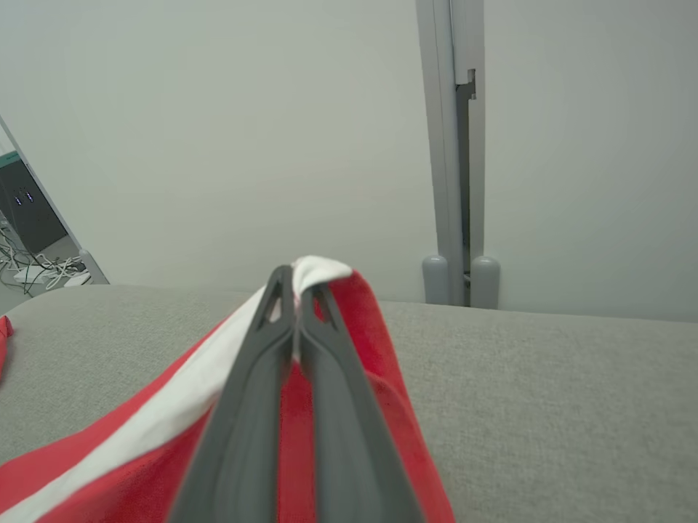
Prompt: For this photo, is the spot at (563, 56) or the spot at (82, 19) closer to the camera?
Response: spot at (563, 56)

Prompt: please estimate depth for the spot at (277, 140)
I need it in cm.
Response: 55.0

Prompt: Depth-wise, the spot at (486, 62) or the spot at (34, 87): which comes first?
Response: spot at (486, 62)

